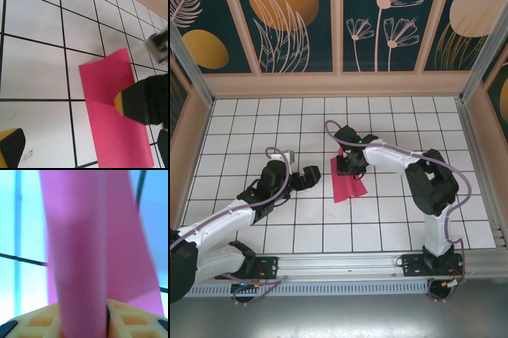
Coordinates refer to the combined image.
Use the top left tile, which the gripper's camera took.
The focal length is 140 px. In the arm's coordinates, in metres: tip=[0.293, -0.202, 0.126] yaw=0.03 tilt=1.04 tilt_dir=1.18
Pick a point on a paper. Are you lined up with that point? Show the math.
Paper: at (111, 119)
Spot straight below the gripper: (39, 142)
Gap right in the image: about 0.105 m
Gap up in the image: about 0.039 m
Image right, in the arm's axes = (cos(yaw), sin(yaw)) = (cos(0.03), sin(0.03)) = (1.000, 0.030)
Image up, in the arm's axes = (-sin(yaw), cos(yaw)) = (-0.030, 1.000)
Move = gap right * image right + gap up * image up = 0.105 * (1.000, 0.030) + 0.039 * (-0.030, 1.000) = (0.104, 0.042) m
Target = tip + move = (0.293, -0.202) + (0.104, 0.042) = (0.397, -0.160) m
Length of the move = sqrt(0.104^2 + 0.042^2) = 0.112 m
Lined up (within 0.02 m)? 0.112 >= 0.02, so no
